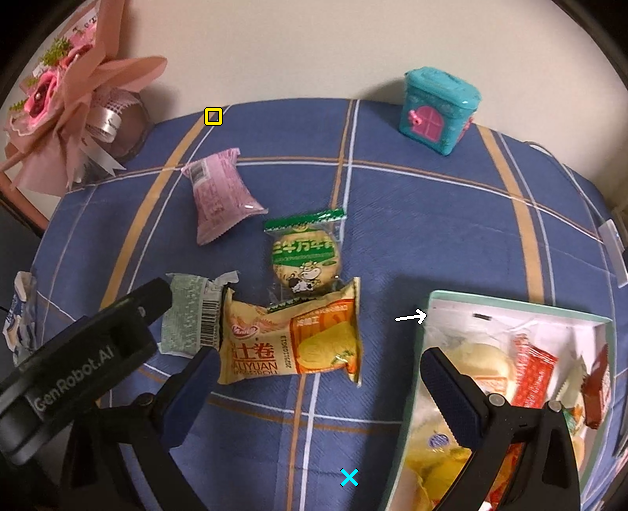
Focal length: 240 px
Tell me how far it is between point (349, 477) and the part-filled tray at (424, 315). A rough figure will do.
About 13 centimetres.
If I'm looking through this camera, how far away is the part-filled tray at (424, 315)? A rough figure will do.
About 14 centimetres.
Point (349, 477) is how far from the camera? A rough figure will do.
The depth is 13 centimetres.
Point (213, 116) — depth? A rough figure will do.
29 centimetres, roughly.
